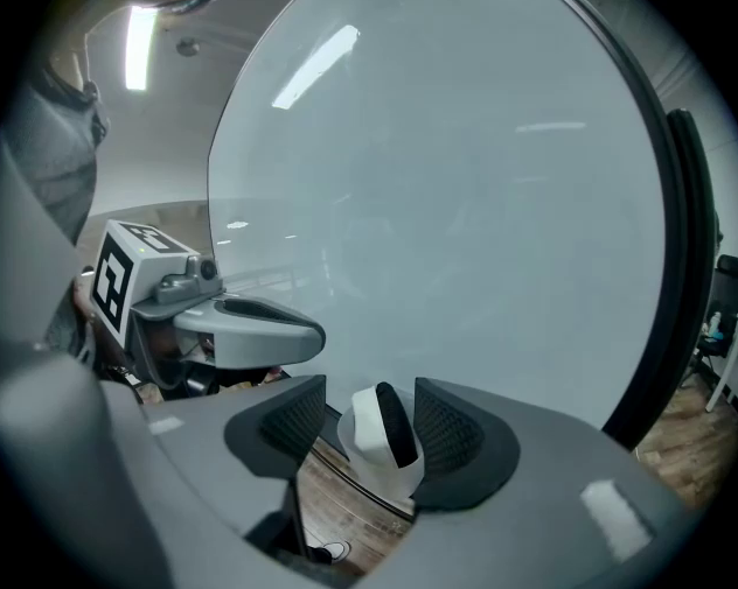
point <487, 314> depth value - 11.3 cm
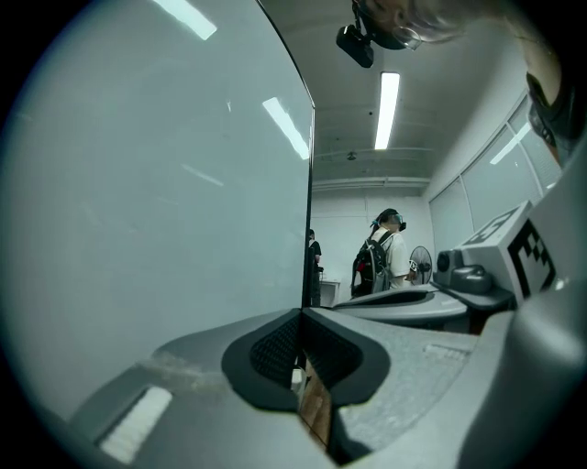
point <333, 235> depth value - 313.7 cm
